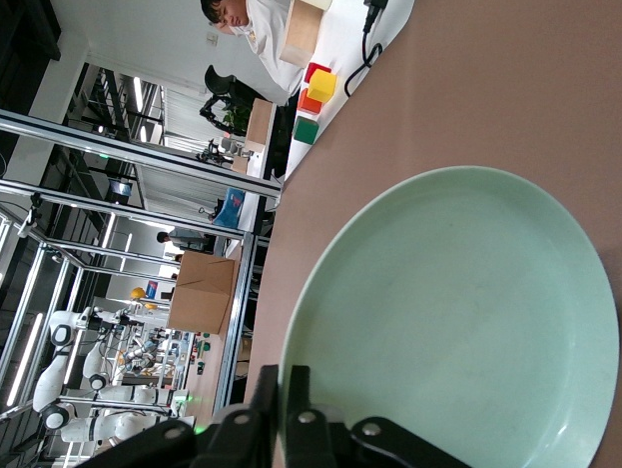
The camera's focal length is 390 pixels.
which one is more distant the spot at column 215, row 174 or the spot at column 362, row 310 Probably the spot at column 215, row 174.
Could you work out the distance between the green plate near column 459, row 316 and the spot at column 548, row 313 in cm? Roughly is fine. 4cm
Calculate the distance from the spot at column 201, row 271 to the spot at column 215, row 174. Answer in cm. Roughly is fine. Roughly 81cm.
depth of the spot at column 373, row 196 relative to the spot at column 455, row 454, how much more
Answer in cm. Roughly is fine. Approximately 35cm.
